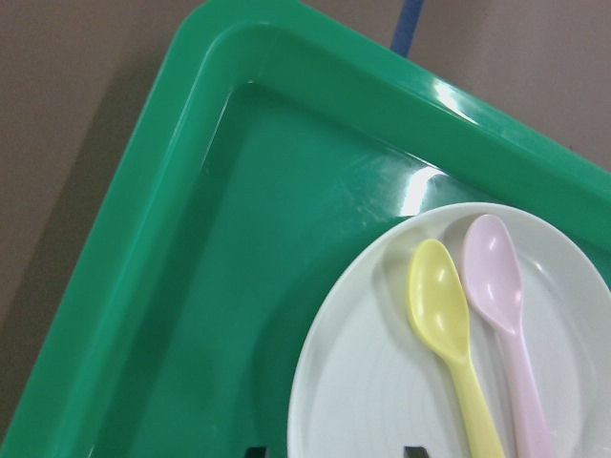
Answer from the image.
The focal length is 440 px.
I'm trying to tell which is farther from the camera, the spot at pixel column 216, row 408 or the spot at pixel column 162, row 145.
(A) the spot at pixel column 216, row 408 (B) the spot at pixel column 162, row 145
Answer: A
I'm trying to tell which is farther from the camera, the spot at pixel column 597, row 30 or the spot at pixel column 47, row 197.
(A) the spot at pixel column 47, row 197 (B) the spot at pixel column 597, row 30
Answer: B
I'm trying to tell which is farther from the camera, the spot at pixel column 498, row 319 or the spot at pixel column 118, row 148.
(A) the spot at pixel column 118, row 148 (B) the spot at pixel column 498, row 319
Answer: B
